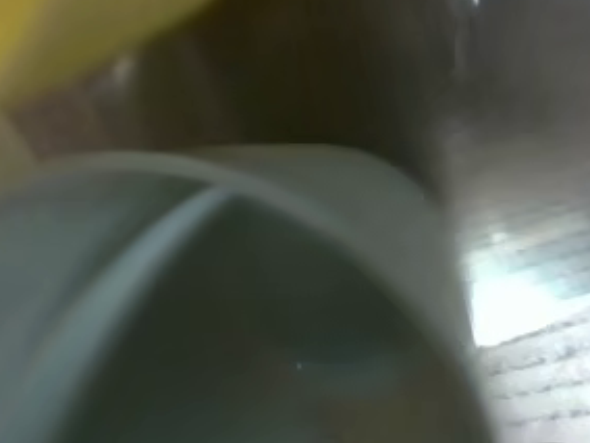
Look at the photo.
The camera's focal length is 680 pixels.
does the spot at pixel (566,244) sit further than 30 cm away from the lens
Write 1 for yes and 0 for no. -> 0
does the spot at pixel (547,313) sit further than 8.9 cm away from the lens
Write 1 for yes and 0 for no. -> 1
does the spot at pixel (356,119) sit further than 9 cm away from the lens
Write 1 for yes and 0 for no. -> 1
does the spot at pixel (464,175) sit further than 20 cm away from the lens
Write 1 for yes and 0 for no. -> 0
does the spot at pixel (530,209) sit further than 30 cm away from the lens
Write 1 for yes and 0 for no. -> 0
